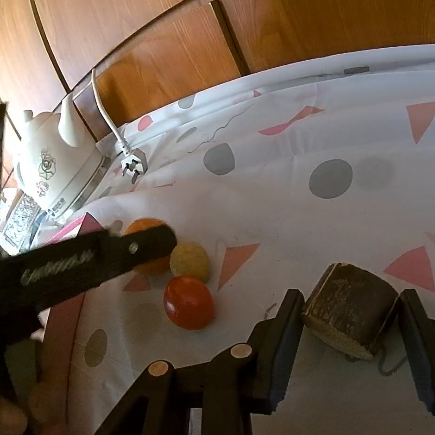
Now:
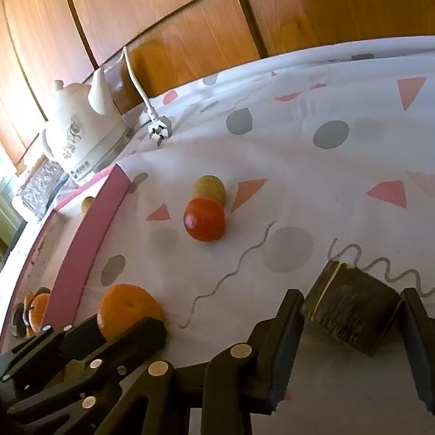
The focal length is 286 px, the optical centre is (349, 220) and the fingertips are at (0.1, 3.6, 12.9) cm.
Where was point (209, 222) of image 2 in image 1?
[192, 309]
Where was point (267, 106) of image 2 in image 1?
[250, 139]
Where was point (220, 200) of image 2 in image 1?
[203, 278]
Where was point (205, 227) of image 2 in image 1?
[189, 314]
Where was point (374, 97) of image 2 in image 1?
[379, 128]
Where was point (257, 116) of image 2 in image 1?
[239, 153]
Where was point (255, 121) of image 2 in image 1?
[237, 159]
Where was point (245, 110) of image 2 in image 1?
[224, 146]
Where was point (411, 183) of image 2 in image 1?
out of view
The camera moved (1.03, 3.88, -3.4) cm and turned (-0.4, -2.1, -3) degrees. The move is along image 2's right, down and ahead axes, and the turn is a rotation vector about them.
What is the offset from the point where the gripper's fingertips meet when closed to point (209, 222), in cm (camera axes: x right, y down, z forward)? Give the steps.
In image 1: (192, 309)
Lens distortion: too large to triangulate
Depth by eye ≈ 15.9 cm
Right of the camera ≈ -8.5 cm
Down from the camera ≈ 0.1 cm
From the fingertips = (right, down, depth) - fingertips = (-8.5, 0.1, 15.9) - (0.1, 3.6, 12.9) = (-8.6, -3.5, 3.0) cm
Between the fingers? no
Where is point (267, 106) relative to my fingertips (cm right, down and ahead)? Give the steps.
In image 1: (250, 139)
Lens distortion: too large to triangulate
Depth by eye ≈ 24.2 cm
Right of the camera ≈ -7.6 cm
Down from the camera ≈ -10.5 cm
From the fingertips = (right, down, depth) - fingertips = (-7.6, -10.5, 24.2) - (0.1, 3.6, 12.9) = (-7.7, -14.1, 11.3) cm
Between the fingers? no
